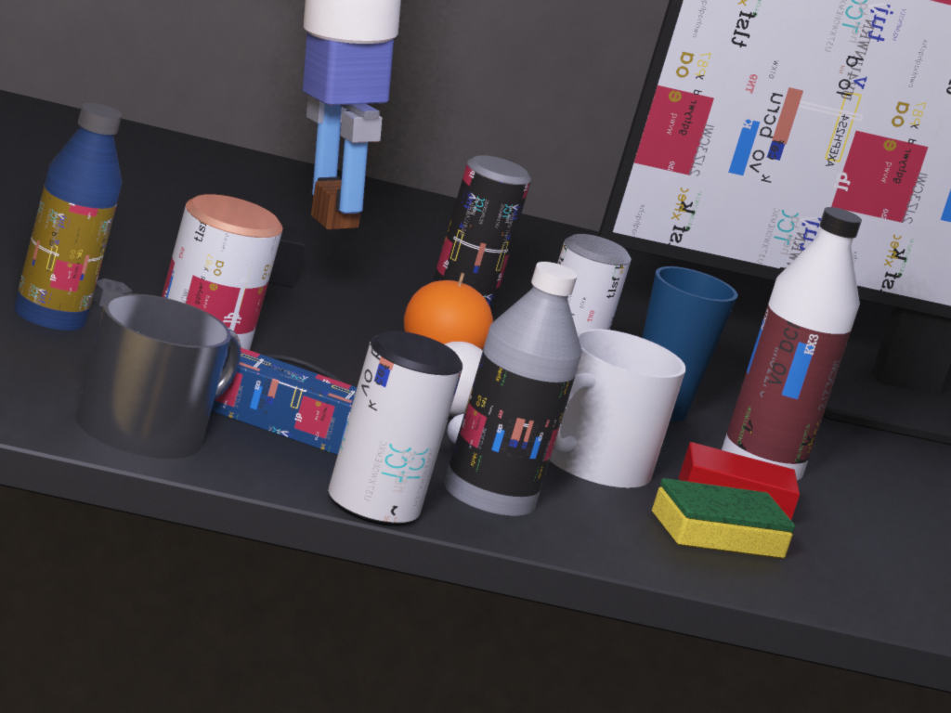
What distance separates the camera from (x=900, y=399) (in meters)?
3.15

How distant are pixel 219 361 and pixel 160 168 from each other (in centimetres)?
62.9

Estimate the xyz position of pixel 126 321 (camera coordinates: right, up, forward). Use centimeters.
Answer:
(-24.5, 2.4, 265.5)

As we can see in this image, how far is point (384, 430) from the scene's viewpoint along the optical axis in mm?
2582

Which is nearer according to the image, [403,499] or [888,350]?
[403,499]

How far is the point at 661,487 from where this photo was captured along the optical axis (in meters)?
2.77

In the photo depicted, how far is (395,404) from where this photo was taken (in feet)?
8.45

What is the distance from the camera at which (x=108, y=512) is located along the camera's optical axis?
11.312 feet

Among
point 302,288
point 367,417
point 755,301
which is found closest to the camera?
point 367,417

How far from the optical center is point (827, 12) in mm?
3033

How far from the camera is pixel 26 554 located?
3456 mm

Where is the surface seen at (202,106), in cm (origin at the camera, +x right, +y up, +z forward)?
(-23.9, 22.0, 331.8)

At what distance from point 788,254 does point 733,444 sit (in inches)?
9.78

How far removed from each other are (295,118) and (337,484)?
0.78 metres

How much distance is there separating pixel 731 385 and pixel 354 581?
21.49 inches

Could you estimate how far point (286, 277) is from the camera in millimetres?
3014

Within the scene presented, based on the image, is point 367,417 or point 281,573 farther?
point 281,573
